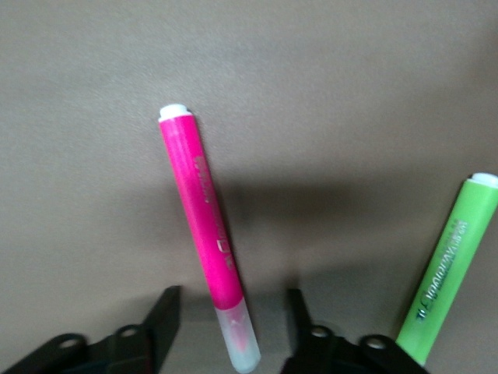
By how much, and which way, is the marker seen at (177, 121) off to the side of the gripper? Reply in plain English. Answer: 22 mm to the left, more or less.
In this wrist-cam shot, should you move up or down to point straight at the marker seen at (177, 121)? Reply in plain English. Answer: Up, in its own frame.
